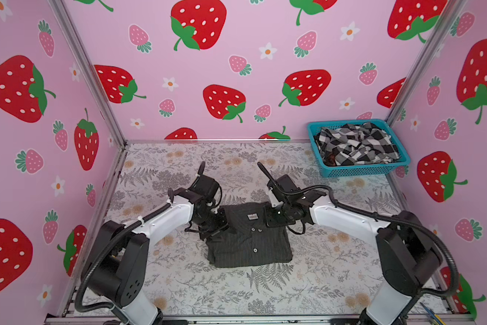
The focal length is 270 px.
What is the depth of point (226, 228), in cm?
79.0
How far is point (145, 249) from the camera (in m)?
0.47
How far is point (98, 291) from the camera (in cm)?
46.3
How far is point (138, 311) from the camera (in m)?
0.58
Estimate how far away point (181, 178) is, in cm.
111.2
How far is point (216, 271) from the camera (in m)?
0.87
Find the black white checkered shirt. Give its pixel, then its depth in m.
(340, 145), 1.079 m
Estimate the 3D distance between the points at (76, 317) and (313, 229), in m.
0.79
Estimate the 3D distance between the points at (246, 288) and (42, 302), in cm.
58.6
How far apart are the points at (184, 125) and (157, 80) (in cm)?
22.9
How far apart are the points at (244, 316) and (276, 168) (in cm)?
57.4
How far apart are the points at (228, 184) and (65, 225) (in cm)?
56.8
